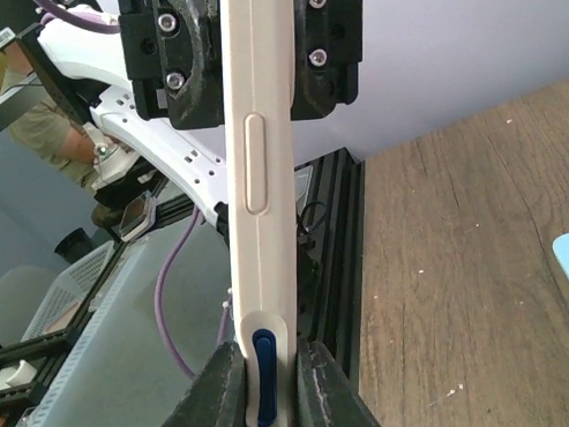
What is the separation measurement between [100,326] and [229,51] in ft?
2.670

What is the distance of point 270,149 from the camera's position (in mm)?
81

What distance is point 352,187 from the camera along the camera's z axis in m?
0.700

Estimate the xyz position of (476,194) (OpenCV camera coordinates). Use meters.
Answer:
(0.222, -0.022, 0.532)

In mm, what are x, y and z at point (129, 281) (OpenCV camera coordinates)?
(-302, 132, 867)

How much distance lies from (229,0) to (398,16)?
0.655 metres

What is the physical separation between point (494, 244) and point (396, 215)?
141 millimetres

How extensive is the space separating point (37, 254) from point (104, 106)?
3.076 meters

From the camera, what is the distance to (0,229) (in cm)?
295.9

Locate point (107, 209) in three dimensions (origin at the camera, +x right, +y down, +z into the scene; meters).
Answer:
(-0.703, -0.016, 1.760)

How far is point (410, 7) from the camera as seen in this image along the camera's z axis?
646 mm

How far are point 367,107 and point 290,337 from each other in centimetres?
71.1

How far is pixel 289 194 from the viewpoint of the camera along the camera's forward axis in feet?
0.274

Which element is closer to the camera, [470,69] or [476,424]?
[476,424]

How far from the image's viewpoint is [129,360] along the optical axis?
65.7cm

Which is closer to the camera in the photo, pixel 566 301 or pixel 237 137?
pixel 237 137

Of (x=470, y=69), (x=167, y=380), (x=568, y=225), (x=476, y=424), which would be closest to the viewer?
(x=476, y=424)

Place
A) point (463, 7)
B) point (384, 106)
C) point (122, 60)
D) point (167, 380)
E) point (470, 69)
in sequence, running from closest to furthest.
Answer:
point (122, 60), point (167, 380), point (463, 7), point (470, 69), point (384, 106)

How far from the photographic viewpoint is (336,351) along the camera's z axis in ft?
1.553

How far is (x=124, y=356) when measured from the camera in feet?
2.215

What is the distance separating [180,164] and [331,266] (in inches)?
8.85

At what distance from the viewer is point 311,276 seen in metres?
0.554

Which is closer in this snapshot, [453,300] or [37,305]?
[453,300]
